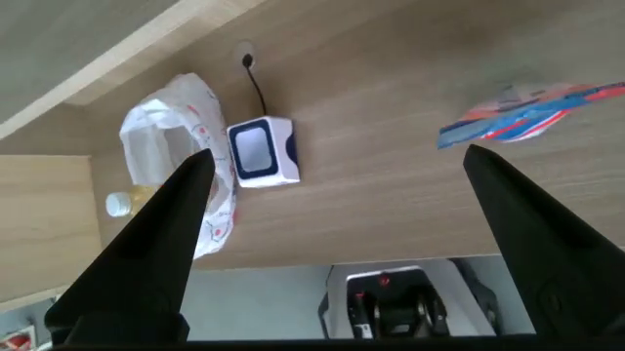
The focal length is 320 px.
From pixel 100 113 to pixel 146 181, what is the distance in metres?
0.350

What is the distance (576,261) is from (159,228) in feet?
0.323

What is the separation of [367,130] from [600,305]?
44.1cm

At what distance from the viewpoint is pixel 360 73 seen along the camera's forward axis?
0.498 meters

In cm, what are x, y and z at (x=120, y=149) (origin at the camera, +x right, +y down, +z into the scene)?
(-48.5, -6.0, 81.1)

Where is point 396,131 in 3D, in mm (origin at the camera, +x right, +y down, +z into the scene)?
(127, -62, 473)

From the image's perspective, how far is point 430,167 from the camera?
45.1cm

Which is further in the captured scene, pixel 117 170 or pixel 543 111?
pixel 117 170

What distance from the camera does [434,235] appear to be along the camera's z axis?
0.451m

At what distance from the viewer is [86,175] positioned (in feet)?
2.869

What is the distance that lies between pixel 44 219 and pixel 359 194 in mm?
784

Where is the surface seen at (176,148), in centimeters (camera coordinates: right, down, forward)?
(-29.1, -5.3, 69.1)

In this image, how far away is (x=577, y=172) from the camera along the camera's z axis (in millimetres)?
373

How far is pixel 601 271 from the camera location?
66 millimetres

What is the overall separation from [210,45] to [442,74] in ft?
1.504

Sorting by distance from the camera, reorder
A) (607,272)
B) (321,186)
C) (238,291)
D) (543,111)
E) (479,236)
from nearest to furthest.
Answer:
(607,272) < (543,111) < (479,236) < (321,186) < (238,291)

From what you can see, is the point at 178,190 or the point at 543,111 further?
the point at 543,111

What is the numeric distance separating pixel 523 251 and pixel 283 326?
1.595 metres

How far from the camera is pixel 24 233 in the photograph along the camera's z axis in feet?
2.432

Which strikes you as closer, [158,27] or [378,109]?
[158,27]

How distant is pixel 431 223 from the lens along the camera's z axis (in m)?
0.453

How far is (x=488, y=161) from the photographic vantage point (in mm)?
105

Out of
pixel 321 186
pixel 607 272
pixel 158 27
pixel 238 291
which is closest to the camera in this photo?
pixel 607 272
